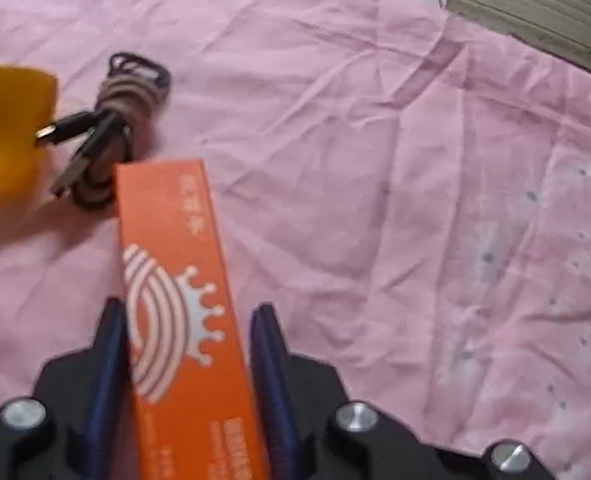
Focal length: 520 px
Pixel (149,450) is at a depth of 9.0 cm.
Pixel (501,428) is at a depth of 13.0 cm.
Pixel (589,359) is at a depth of 14.8 cm.
